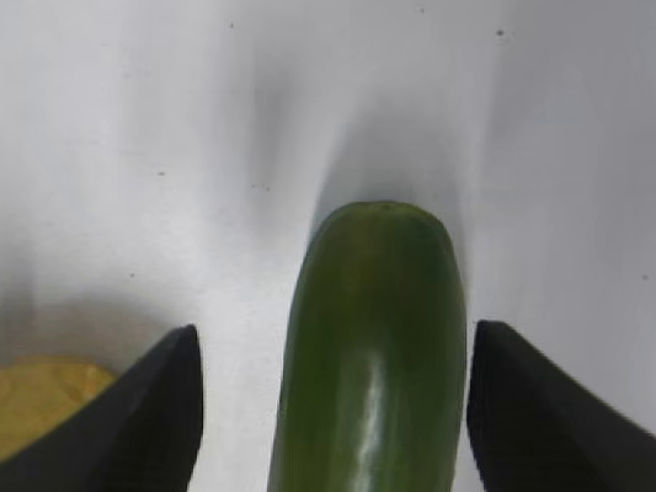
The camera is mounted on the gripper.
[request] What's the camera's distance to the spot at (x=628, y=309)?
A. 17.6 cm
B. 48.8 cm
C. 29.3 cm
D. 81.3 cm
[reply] A
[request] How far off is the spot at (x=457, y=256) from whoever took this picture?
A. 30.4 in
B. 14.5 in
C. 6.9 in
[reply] C
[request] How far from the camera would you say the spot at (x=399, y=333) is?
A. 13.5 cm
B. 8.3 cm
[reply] A
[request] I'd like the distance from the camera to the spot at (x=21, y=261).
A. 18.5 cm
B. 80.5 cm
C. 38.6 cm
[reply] A
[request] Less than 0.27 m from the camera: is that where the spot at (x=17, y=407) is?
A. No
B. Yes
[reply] B
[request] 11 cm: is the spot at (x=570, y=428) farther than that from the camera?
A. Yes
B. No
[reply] B
